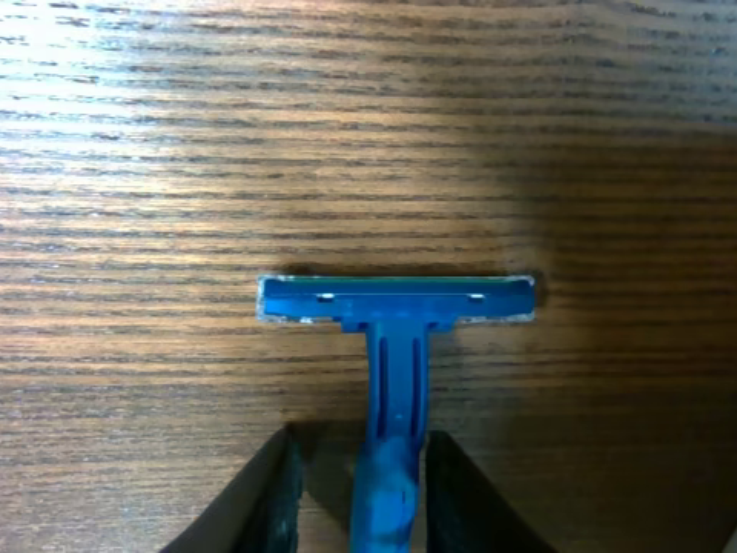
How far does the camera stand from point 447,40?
72mm

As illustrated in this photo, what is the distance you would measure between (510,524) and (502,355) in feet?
0.13

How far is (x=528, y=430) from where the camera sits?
10.3 centimetres

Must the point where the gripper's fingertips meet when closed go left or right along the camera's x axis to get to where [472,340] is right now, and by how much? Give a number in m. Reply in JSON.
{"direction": "right", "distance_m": 0.020}

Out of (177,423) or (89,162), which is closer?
(89,162)

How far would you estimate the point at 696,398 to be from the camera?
0.10 m

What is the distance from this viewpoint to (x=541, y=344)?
9.4 centimetres

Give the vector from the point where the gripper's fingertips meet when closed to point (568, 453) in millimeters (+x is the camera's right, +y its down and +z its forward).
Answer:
(45, 4, 12)

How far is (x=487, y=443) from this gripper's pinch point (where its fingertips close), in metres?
0.03

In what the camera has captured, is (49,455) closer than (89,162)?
No

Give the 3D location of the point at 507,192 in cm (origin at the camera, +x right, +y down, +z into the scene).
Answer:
(2.3, -1.4, 8.2)

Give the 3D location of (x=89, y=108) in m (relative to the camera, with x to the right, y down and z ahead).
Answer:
(-0.040, -0.024, 0.072)

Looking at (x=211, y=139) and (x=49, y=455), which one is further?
(x=49, y=455)

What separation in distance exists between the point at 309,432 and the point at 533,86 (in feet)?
0.24

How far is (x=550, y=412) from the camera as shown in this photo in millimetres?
102

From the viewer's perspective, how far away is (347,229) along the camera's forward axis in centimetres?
8.2

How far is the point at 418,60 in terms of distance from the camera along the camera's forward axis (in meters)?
0.07

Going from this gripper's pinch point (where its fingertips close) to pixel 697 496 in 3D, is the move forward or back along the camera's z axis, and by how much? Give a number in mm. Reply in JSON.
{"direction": "forward", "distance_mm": 21}

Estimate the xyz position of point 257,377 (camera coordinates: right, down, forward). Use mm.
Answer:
(-21, 19, 93)

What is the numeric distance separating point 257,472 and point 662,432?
8.6cm

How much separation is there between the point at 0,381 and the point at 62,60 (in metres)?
0.06

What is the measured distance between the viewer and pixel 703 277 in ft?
0.30

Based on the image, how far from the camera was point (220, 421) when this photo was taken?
0.10m

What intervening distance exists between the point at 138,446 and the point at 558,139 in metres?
0.10
